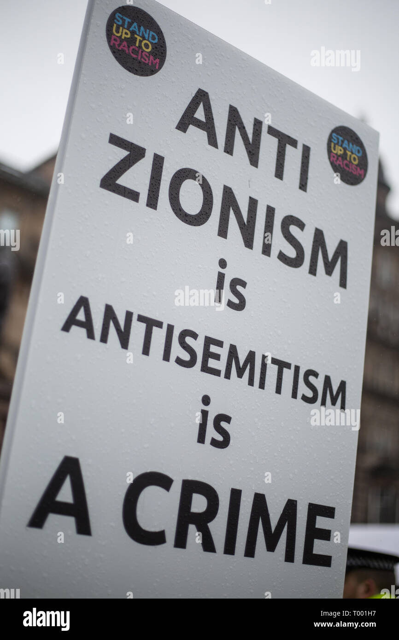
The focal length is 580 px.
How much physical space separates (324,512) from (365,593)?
1.42 m

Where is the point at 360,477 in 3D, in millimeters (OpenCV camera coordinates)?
(6329, 6202, 22625)

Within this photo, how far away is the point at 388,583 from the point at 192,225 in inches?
76.9

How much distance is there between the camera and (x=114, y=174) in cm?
116

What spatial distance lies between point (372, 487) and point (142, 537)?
23.7m

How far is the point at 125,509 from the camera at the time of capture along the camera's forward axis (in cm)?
107

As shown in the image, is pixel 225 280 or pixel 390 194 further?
pixel 390 194

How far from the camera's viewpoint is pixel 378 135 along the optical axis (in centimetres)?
162

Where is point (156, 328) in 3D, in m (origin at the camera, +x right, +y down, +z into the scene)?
(-0.09, 0.02, 1.15)

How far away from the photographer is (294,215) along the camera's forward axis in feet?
4.57

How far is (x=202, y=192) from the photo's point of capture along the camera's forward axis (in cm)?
127

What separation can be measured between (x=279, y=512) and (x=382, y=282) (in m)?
25.0

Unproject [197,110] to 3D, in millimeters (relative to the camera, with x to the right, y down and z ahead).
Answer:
(-5, -475, 1302)

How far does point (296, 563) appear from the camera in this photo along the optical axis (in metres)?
1.23

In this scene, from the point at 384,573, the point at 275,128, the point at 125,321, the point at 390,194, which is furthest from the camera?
the point at 390,194

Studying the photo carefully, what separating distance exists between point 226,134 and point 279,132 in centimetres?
17

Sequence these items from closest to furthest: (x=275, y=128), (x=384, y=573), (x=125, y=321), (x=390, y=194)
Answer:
(x=125, y=321) < (x=275, y=128) < (x=384, y=573) < (x=390, y=194)

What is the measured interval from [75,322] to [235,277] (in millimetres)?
387

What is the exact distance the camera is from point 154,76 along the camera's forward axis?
4.12ft

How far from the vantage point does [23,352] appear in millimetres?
1018

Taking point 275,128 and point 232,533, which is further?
point 275,128

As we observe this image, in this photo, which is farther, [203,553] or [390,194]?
[390,194]

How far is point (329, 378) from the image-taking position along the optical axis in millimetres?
1374
